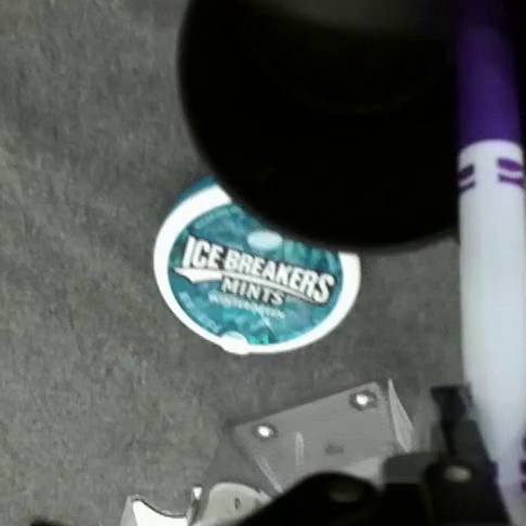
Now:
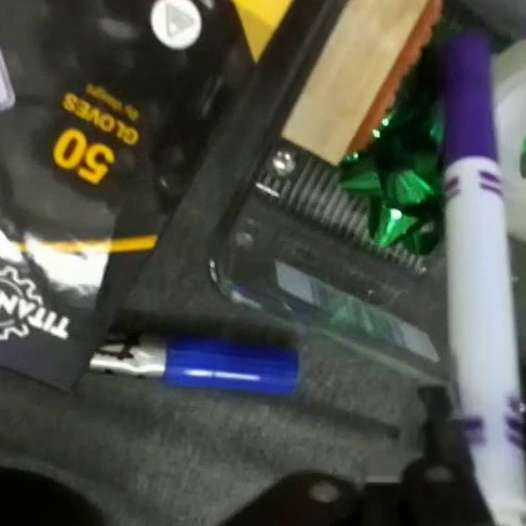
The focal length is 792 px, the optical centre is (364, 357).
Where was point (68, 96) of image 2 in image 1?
out of view
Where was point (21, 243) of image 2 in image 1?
out of view
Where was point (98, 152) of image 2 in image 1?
out of view
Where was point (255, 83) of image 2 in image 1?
out of view
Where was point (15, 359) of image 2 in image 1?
out of view
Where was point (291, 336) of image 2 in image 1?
out of view
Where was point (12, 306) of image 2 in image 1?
out of view
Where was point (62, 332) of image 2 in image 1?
out of view
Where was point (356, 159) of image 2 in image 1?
out of view
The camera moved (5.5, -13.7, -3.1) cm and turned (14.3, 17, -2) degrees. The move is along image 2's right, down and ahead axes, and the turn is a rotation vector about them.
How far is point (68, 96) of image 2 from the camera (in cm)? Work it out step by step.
In image 1: out of view, so can't triangulate
Depth ≈ 18.1 cm
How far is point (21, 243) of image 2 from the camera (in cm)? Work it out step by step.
In image 1: out of view, so can't triangulate
Depth ≈ 19.4 cm
